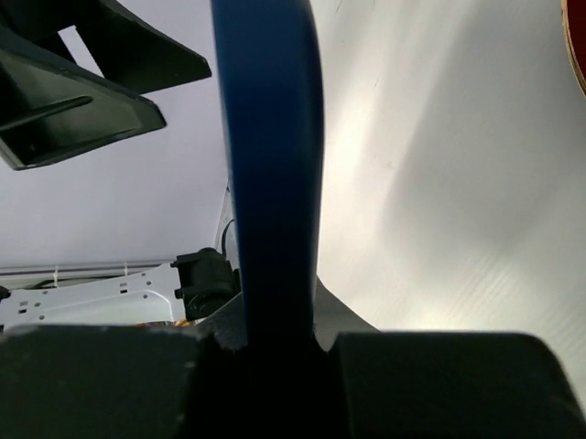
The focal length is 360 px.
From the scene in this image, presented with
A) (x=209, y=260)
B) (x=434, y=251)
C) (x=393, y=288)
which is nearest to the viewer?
(x=434, y=251)

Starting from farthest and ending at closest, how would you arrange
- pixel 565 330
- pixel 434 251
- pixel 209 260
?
pixel 209 260 > pixel 434 251 > pixel 565 330

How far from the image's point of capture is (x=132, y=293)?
434 millimetres

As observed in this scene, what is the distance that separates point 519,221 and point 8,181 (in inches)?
29.58

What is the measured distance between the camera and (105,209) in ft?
2.344

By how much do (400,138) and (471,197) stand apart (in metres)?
0.089

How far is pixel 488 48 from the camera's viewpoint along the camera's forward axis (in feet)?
0.795

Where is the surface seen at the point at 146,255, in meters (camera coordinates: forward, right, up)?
(0.825, -0.341, -0.084)

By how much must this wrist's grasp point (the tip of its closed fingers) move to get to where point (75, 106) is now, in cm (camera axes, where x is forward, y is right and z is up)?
(2.6, -10.5, 7.4)

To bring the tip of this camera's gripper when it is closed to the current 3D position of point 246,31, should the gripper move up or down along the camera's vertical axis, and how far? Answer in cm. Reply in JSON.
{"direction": "up", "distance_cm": 4.3}

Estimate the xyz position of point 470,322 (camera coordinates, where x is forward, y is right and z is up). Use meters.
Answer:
(0.257, 0.127, -0.075)

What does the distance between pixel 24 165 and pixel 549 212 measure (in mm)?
295

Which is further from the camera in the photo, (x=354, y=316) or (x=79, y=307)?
(x=79, y=307)

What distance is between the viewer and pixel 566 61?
20.1 cm

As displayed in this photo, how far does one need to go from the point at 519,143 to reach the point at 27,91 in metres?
0.277

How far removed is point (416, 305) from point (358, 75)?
23.5 cm

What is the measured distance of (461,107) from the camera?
26.2 centimetres

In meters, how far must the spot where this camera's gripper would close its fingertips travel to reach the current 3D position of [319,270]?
0.300

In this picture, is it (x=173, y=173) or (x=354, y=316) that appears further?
(x=173, y=173)

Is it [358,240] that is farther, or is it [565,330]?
[358,240]

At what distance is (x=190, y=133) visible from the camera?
0.677 meters

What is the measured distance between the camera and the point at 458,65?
26.4 cm

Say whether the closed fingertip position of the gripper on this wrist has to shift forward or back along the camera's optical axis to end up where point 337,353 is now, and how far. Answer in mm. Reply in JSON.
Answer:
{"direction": "back", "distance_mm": 116}

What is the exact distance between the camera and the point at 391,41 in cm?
32.5

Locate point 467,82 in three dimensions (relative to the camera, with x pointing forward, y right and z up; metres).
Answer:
(0.257, 0.125, 0.099)

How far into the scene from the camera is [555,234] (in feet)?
0.678

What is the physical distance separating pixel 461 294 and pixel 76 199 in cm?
68.5
